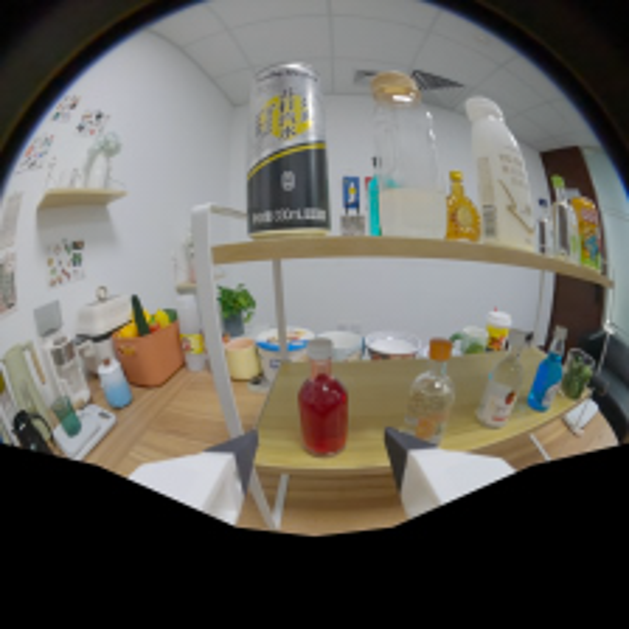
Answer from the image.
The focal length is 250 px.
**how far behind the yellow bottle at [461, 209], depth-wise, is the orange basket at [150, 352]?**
28.2 cm

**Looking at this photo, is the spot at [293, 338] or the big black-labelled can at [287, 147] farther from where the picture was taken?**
the spot at [293, 338]

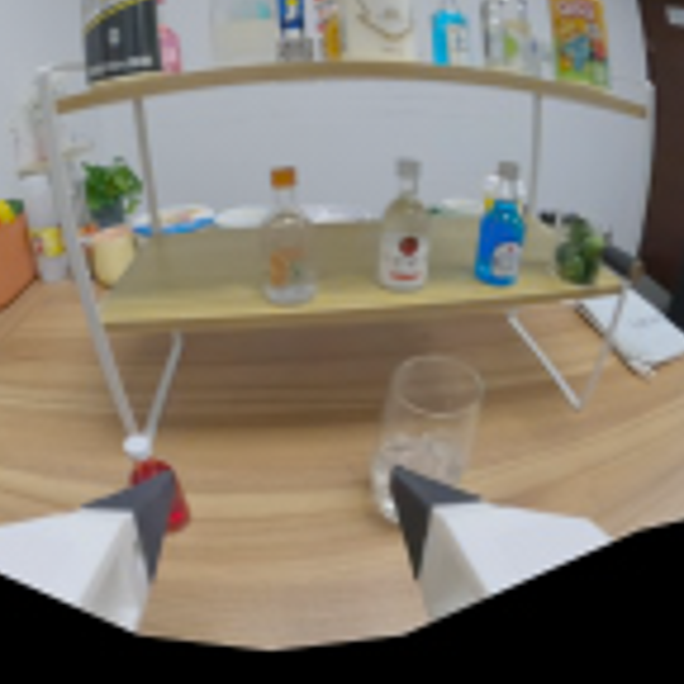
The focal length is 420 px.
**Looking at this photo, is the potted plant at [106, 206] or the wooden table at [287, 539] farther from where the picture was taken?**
the potted plant

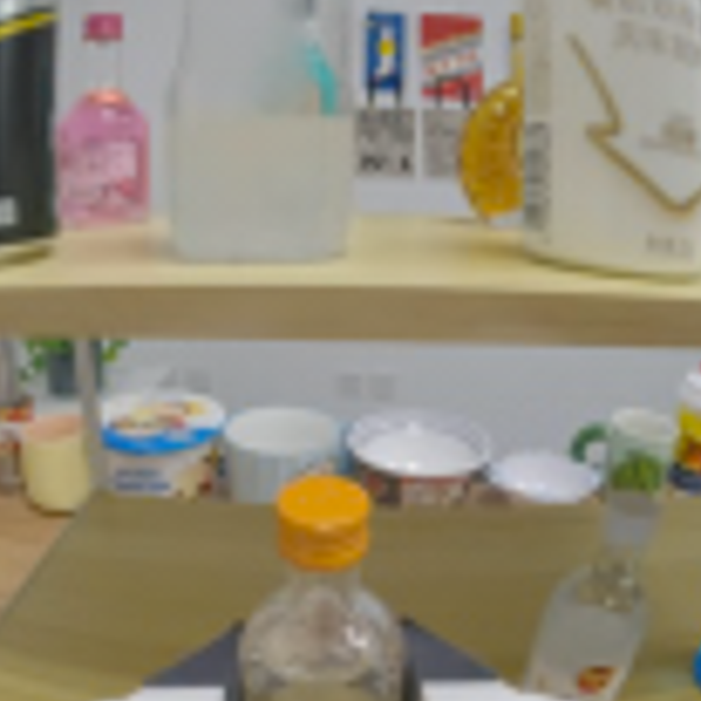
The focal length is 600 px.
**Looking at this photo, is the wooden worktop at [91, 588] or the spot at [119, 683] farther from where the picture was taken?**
the wooden worktop at [91, 588]

